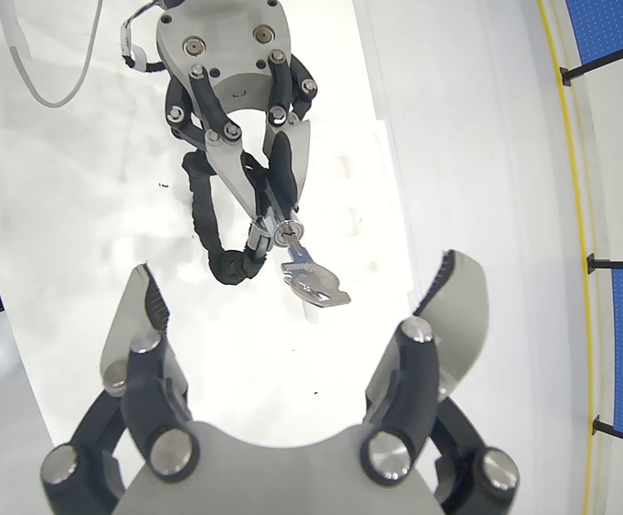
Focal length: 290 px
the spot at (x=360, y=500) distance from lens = 5.3 centimeters.
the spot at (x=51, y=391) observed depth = 31.9 centimeters.
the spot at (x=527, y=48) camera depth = 191.2 centimeters.
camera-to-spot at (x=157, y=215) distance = 37.5 centimeters.
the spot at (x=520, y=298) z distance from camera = 184.6 centimeters.
